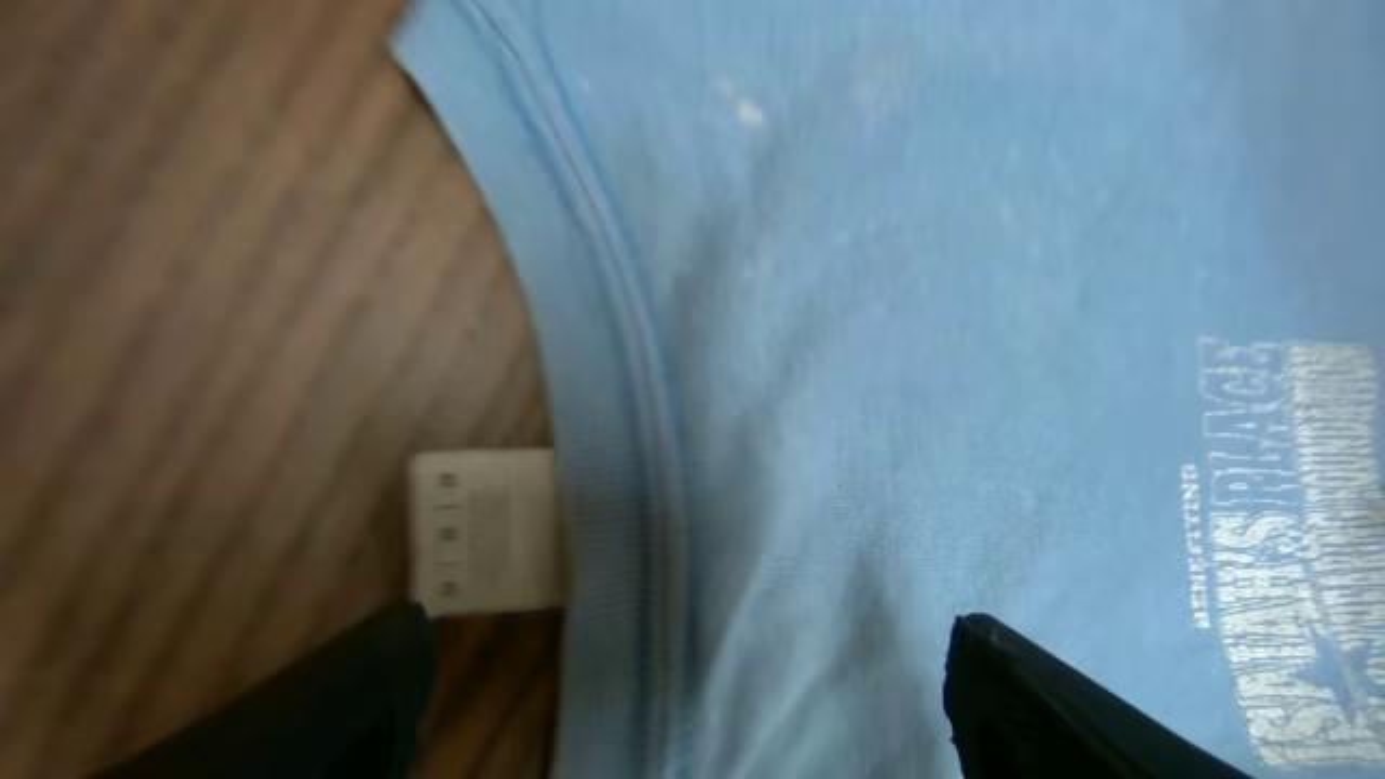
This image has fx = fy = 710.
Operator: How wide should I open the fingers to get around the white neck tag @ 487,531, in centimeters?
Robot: 2.5 centimeters
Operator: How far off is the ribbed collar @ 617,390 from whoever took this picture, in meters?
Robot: 0.128 meters
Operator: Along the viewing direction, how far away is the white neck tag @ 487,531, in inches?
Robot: 4.8 inches
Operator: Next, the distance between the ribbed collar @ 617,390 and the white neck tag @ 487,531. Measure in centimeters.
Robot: 3.3 centimeters
